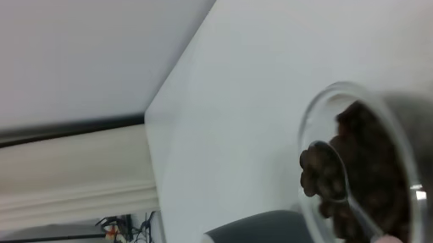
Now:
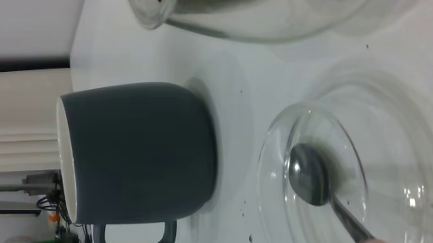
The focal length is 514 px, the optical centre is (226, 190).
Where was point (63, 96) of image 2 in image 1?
[211, 232]
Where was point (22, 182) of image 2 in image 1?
hidden
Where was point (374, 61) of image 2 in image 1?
out of view
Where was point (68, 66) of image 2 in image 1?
[142, 122]
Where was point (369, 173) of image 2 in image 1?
out of view
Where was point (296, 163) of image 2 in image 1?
out of view
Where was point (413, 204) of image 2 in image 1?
out of view
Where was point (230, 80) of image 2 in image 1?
hidden
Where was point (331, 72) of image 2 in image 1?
out of view
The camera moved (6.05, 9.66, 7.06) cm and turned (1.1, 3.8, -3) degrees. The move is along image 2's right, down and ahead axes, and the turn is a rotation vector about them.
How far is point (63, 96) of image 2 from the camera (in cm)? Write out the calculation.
Same point in image 1: (211, 232)
Lens distortion: small
Without the rotation = (211, 232) rotated by (-1.1, -3.8, 3) degrees = (174, 240)
Disparity in y = 240 − 96 = 144 px
Pixels from centre = 240 − 190 = 50 px
Depth = (focal length × move down − pixels from centre × move ahead) ÷ disparity = (514 × 9.66 − 50 × 7.06) ÷ 144 = (4965.24 − 353) ÷ 144 = 4612.24 ÷ 144 = 32.0 cm
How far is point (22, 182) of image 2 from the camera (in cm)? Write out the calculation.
Same point in image 1: hidden, so can't triangulate
Estimated depth ≈ 234.1 cm
